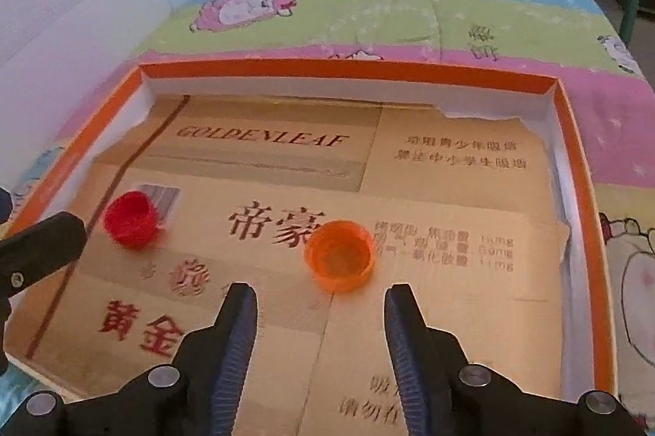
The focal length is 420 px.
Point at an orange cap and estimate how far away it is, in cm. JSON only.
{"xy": [340, 247], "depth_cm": 19.0}
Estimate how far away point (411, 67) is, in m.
0.250
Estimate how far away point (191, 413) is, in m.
0.070
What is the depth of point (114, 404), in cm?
6.6
